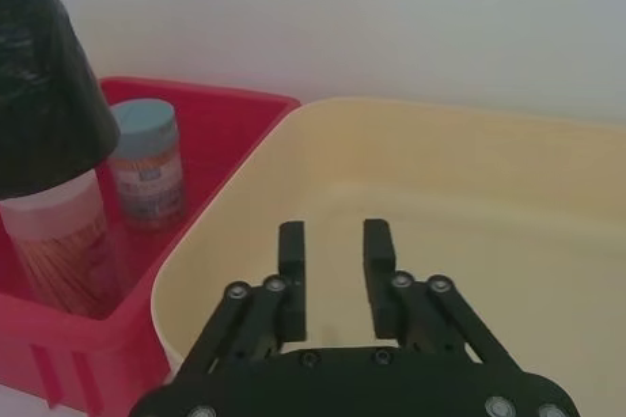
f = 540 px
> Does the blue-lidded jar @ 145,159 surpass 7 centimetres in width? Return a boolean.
False
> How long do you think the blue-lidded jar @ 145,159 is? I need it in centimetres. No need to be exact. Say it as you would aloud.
Nine centimetres.
